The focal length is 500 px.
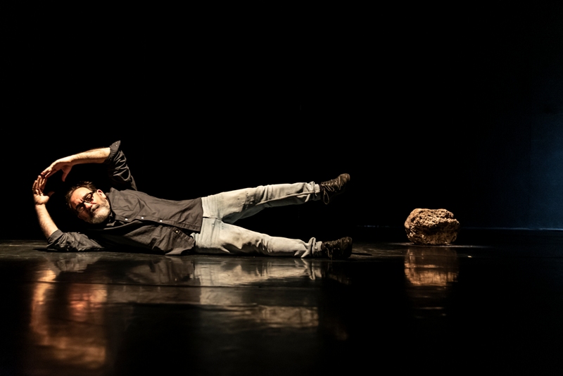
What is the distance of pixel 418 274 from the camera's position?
2.38m

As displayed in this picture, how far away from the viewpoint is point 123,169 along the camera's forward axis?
3309 mm

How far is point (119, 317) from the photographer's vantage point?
5.01 ft

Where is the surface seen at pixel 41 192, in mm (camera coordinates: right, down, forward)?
(-1520, 29, 3184)

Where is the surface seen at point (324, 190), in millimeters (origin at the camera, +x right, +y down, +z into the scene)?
(266, 15, 3148)

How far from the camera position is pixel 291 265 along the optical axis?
263cm

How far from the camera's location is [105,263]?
265 centimetres

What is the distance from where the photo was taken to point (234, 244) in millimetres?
3014

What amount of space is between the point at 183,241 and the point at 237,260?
0.40 metres

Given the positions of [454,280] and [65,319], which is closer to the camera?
[65,319]

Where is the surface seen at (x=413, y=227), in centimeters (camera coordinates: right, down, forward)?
(103, 31, 394)

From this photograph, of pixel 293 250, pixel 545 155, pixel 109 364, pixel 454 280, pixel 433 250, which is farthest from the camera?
pixel 545 155

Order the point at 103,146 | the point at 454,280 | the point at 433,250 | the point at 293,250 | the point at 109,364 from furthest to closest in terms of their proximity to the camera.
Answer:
the point at 103,146 → the point at 433,250 → the point at 293,250 → the point at 454,280 → the point at 109,364

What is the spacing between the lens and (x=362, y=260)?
2871 mm

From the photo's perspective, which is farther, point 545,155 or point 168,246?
point 545,155

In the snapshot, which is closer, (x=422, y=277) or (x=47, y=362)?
(x=47, y=362)

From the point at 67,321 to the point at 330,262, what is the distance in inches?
61.3

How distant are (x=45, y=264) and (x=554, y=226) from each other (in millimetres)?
4916

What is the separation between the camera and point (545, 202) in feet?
17.4

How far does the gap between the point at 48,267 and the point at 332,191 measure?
1654mm

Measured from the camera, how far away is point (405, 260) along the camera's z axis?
2930 millimetres

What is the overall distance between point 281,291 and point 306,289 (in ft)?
0.36

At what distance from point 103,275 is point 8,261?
2.71ft
